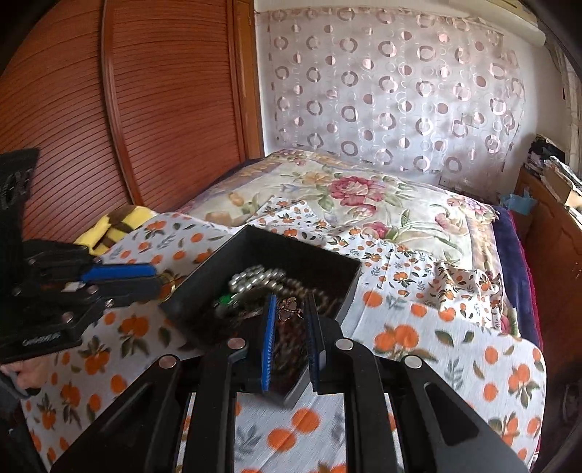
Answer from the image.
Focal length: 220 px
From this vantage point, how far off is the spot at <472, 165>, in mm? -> Estimated at 1292mm.
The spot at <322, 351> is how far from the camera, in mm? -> 75mm or so.
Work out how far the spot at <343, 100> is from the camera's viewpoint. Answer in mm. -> Its depth is about 1567mm.
